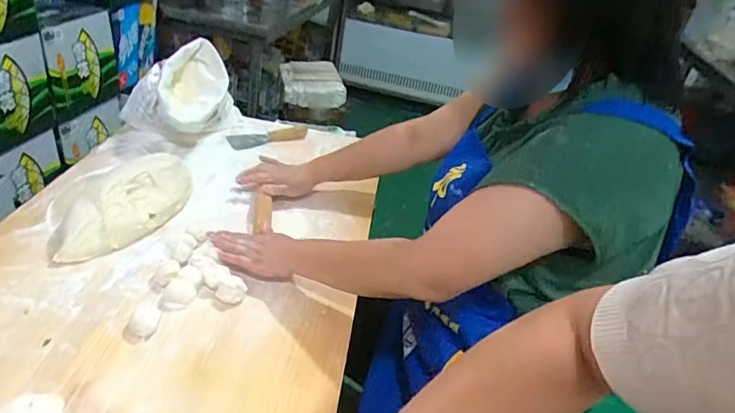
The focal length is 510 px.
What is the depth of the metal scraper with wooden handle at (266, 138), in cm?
120.4
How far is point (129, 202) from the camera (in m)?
0.822
